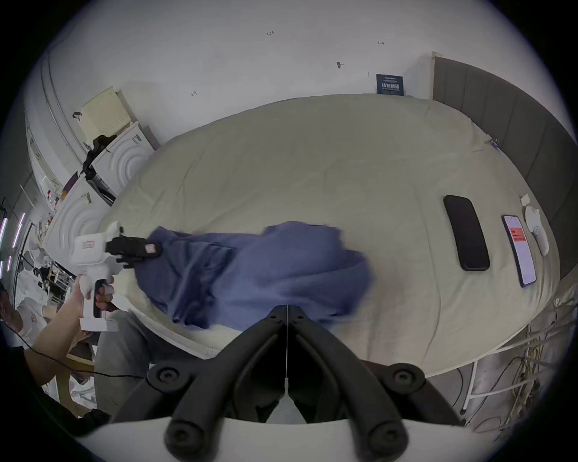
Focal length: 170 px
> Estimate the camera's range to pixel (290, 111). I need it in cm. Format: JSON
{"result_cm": 64.9}
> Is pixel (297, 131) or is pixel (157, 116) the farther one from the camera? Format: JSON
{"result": "pixel (157, 116)"}
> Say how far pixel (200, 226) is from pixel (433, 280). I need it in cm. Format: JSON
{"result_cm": 42.9}
